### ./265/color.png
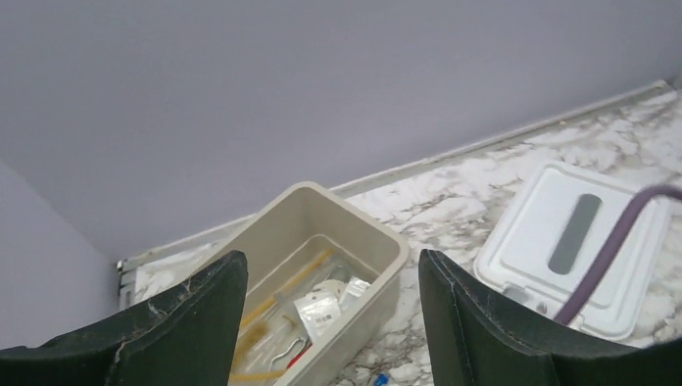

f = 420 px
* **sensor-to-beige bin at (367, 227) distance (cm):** 54.7
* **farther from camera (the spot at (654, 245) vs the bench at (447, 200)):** bench at (447, 200)
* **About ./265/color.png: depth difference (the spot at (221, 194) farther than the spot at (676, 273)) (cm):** 18.7
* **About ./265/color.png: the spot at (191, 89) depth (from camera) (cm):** 61.2
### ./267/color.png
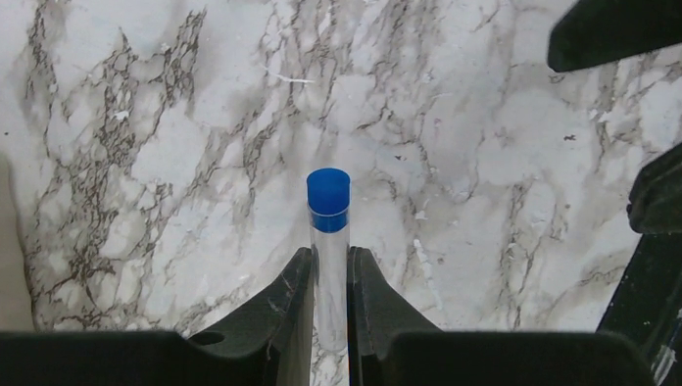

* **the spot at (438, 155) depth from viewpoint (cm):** 31.5
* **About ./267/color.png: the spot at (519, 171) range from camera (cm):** 32.1
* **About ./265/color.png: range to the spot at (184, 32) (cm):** 55.8
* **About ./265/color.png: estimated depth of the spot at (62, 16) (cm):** 51.1
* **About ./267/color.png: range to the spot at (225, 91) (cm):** 30.1
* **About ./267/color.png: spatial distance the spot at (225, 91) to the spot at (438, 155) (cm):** 16.0
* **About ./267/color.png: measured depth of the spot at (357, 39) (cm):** 30.6
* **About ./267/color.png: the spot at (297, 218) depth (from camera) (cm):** 31.0
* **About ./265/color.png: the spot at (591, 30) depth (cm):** 72.3
